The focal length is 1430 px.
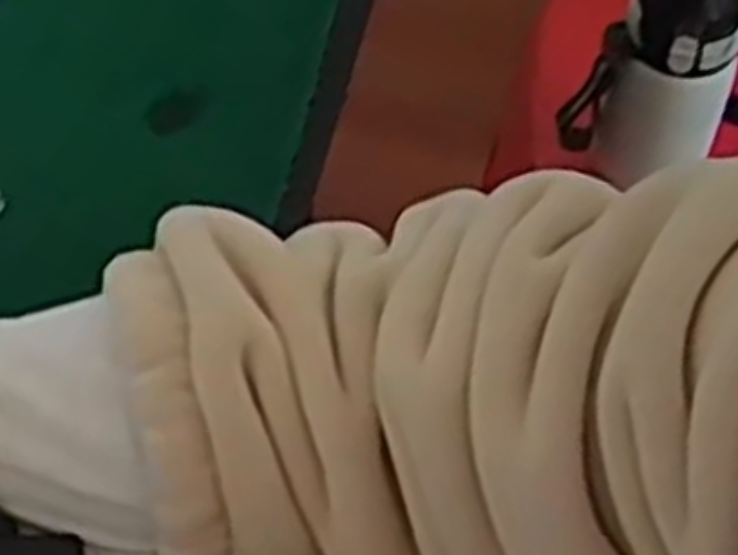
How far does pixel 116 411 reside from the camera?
0.41 meters

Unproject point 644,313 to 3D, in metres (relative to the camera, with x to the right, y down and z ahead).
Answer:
(0.068, 0.009, 0.349)

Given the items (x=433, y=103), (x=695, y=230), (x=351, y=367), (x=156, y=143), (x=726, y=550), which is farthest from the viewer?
(x=433, y=103)

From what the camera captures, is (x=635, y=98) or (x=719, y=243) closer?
(x=719, y=243)

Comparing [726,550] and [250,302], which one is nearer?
[726,550]

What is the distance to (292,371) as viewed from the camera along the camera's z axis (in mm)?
403

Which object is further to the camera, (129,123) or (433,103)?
(433,103)

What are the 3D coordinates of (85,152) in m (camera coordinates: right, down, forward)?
(-0.108, -0.048, 0.547)

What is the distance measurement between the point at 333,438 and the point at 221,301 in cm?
5.1

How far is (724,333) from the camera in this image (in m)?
0.32

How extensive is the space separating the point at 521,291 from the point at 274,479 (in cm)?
9.2

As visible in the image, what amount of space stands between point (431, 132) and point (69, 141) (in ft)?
3.27

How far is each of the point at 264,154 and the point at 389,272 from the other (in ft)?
0.48

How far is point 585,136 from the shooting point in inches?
35.64

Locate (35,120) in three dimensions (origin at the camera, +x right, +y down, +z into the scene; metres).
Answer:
(-0.129, -0.061, 0.554)

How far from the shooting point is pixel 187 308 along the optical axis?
0.42 metres

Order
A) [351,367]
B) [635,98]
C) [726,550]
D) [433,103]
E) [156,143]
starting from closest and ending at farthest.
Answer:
[726,550] < [351,367] < [156,143] < [635,98] < [433,103]

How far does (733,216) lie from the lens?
1.170 ft

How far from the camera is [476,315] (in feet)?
1.24

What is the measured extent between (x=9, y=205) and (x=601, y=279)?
24.9 centimetres

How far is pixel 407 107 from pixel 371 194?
0.369 ft

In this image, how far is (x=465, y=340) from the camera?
0.38 m

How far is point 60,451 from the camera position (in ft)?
1.35
